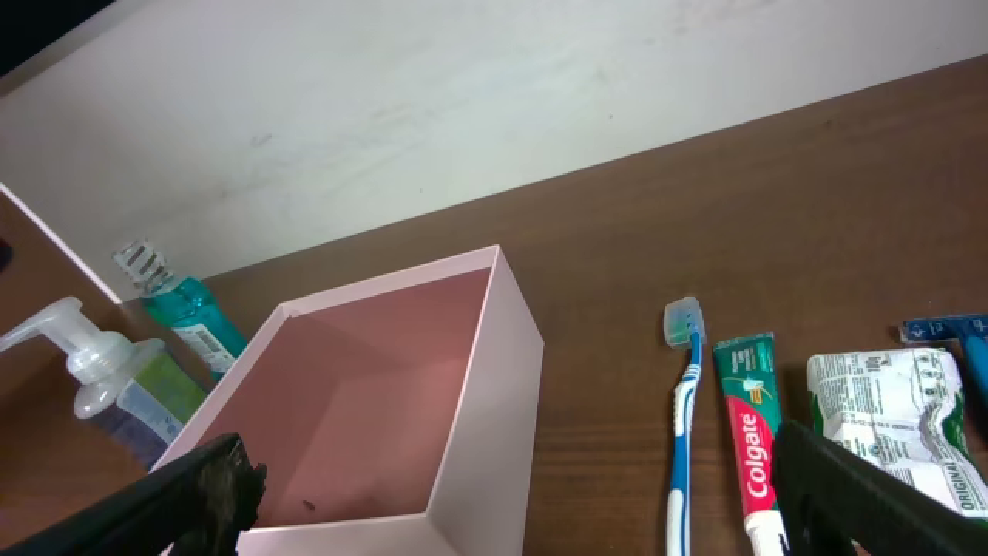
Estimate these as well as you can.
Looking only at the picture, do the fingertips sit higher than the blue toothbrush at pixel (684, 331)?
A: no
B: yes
A: no
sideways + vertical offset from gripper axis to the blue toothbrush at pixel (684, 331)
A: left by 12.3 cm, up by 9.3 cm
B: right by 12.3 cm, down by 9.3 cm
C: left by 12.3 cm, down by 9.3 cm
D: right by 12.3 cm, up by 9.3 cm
B: right by 12.3 cm, down by 9.3 cm
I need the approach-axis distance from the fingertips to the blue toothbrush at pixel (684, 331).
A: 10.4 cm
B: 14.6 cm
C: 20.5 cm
C: 20.5 cm
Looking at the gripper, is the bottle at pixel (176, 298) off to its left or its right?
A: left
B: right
A: left
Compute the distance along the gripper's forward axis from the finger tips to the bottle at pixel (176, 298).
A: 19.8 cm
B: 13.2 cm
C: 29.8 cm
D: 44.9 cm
C: 29.8 cm
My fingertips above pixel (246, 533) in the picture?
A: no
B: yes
B: yes
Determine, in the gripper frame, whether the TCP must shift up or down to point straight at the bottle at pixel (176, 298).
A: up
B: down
B: down
